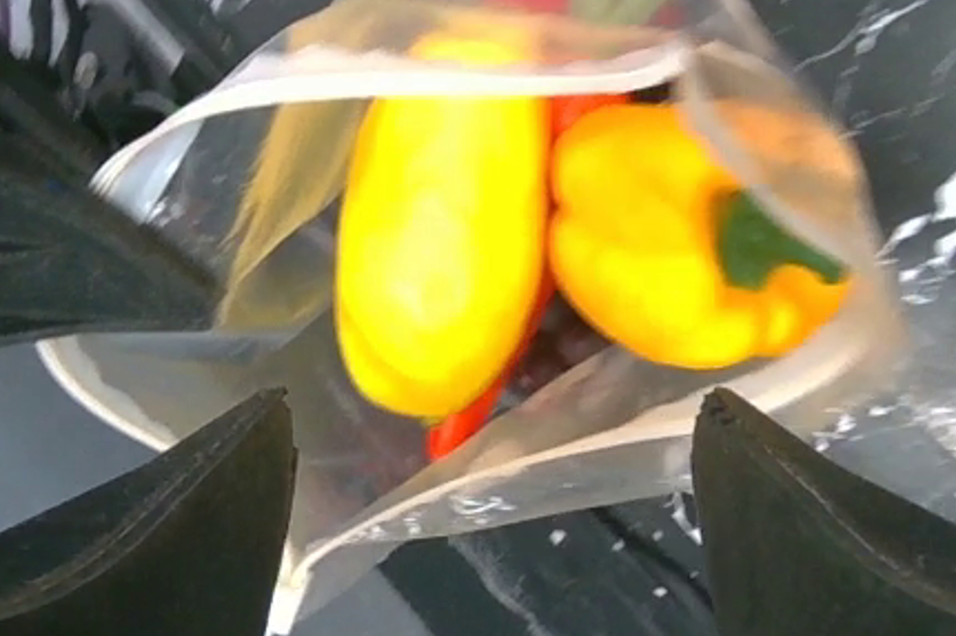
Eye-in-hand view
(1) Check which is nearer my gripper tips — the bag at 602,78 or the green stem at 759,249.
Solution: My pick is the bag.
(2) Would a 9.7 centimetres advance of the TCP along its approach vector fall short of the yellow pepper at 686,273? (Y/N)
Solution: N
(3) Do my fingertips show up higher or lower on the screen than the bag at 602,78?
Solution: In the picture, the fingertips appear lower than the bag at 602,78.
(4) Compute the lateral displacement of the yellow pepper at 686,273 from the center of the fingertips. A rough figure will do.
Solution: 5 centimetres right, approximately.
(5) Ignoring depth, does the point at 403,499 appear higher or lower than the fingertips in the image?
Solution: In the image, the point at 403,499 appears lower than the fingertips.
